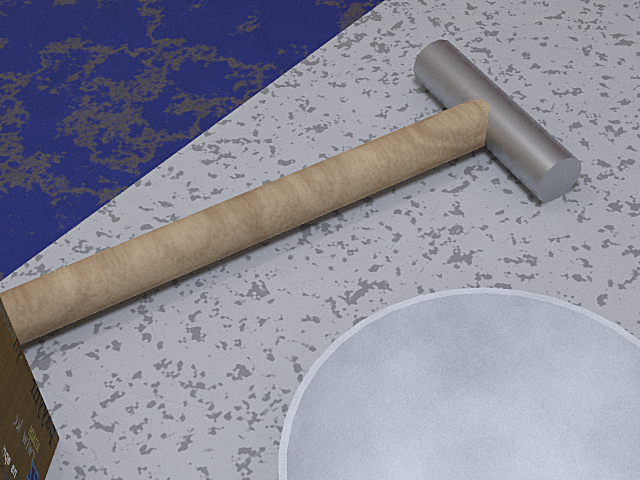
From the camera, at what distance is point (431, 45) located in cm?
55.7

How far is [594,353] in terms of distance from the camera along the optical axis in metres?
0.41

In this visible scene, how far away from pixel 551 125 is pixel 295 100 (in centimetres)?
13.9

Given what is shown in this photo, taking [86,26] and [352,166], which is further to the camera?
[86,26]

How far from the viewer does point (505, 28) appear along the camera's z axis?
1.994ft

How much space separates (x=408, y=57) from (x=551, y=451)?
10.43 inches

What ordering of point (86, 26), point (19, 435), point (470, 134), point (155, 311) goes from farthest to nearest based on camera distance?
point (86, 26) → point (470, 134) → point (155, 311) → point (19, 435)

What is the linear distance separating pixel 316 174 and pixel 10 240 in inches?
45.26

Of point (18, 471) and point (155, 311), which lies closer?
point (18, 471)

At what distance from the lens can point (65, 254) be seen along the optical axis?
1.640ft

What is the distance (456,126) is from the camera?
0.52 metres

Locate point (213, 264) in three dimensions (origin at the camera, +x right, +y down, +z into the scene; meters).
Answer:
(-0.051, 0.012, 0.492)

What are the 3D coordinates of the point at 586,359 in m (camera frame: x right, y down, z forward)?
(0.106, 0.048, 0.414)

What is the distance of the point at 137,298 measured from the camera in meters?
0.48

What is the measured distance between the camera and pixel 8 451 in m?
0.38

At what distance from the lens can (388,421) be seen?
16.40 inches

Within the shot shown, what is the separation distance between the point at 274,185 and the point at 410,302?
105 millimetres

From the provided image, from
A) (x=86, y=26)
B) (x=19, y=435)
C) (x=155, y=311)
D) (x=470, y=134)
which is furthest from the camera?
(x=86, y=26)

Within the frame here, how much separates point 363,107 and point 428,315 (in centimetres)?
17.8

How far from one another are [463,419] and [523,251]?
0.10 metres

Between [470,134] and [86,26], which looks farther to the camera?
[86,26]

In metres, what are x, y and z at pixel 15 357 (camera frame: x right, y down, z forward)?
(-0.111, 0.043, 0.378)

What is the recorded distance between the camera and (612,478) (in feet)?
1.30
